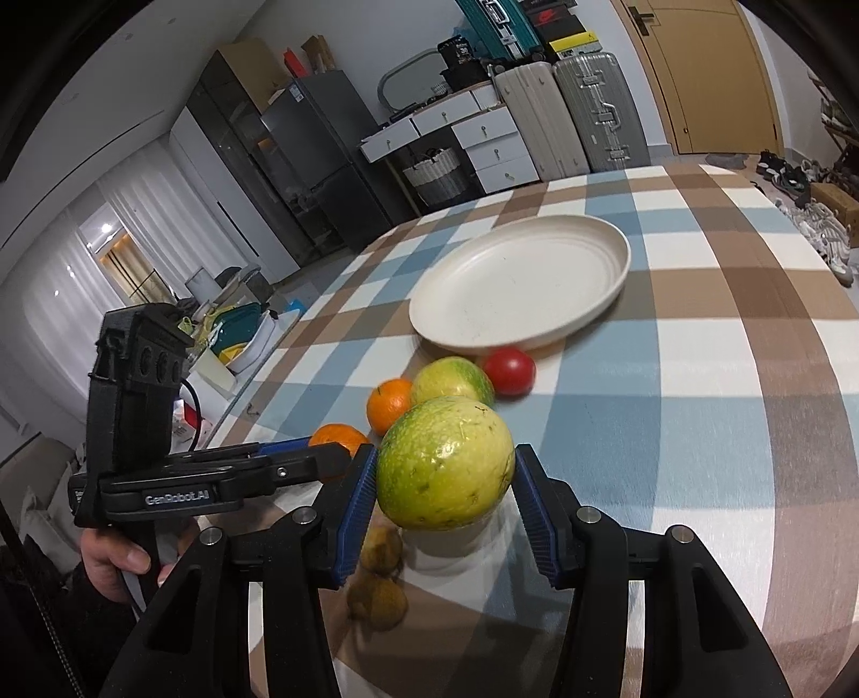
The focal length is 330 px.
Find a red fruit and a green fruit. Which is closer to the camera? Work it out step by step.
Red fruit: pixel (508, 366), depth ≈ 19.5 cm
Green fruit: pixel (445, 459), depth ≈ 10.0 cm
Comparison: 10.0 < 19.5
Closer to the camera: green fruit
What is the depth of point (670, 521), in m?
0.112
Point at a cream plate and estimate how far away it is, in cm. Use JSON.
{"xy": [532, 280], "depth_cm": 28.4}
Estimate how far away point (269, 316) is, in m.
0.904
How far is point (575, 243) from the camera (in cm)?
28.9
